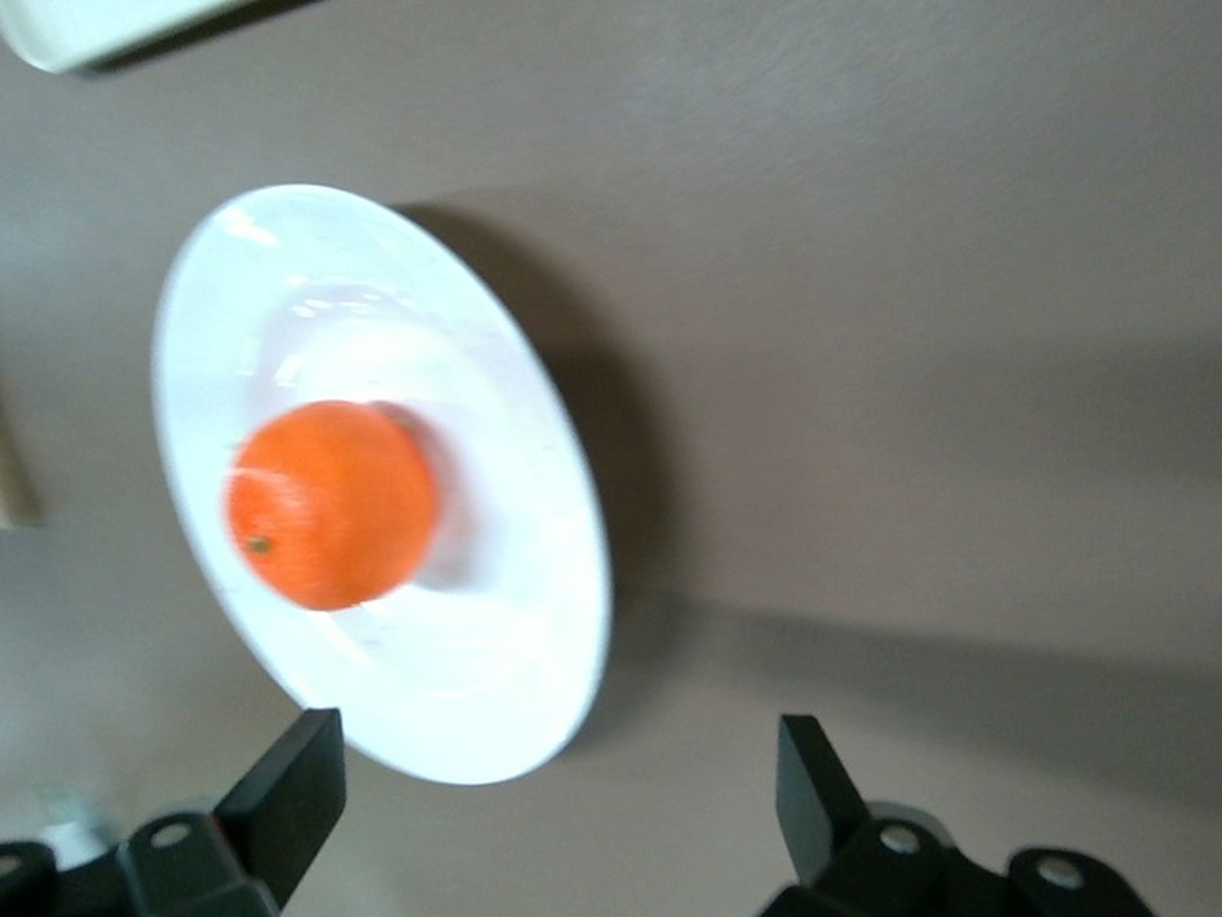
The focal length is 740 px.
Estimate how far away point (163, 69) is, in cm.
29.8
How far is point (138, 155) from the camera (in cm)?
32.4
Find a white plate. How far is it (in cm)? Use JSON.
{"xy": [308, 295], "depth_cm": 26.6}
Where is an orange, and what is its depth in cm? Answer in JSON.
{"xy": [333, 491], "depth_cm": 23.9}
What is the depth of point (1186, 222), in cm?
14.7
